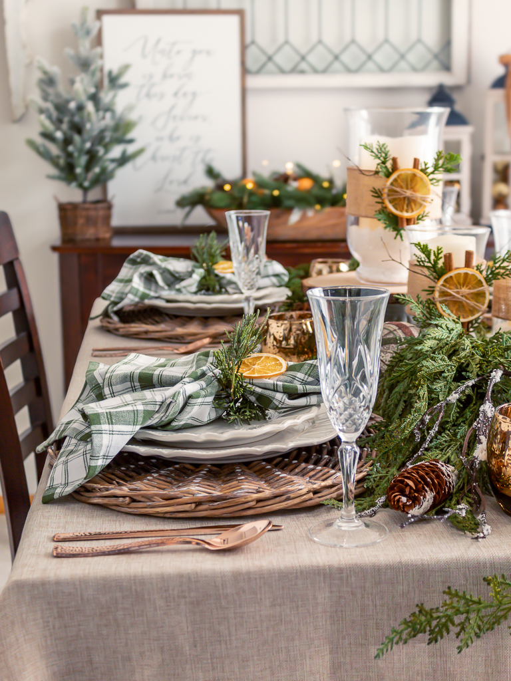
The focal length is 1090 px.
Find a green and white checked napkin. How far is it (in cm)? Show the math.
Location: (152, 408)
Edge pixels: (39, 445), (315, 361)
Size in pixels = sqrt((315 - 39)^2 + (445 - 361)^2) = 288 px
Physical size: about 30.3 cm
Depth = focal length * physical size / size in pixels = 1090 * 30.3 / 288 = 114.7 cm
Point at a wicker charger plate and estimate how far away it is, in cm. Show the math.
Location: (220, 485)
Edge pixels: (73, 493), (364, 477)
Size in pixels = sqrt((364 - 73)^2 + (493 - 477)^2) = 291 px
Physical size: about 28.8 cm
Depth = focal length * physical size / size in pixels = 1090 * 28.8 / 291 = 107.9 cm
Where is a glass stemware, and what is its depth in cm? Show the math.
Location: (348, 391)
Edge pixels: (348, 286), (348, 546)
Size in pixels = 546 - 286 = 260 px
Physical size: about 24.2 cm
Depth = focal length * physical size / size in pixels = 1090 * 24.2 / 260 = 101.5 cm
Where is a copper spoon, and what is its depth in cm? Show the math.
Location: (144, 533)
Edge pixels: (52, 539), (281, 527)
Size in pixels = sqrt((281 - 52)^2 + (539 - 527)^2) = 229 px
Physical size: about 21.2 cm
Depth = focal length * physical size / size in pixels = 1090 * 21.2 / 229 = 100.9 cm
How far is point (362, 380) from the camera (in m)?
1.02
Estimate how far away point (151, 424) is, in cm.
112.7
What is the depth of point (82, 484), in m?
1.08
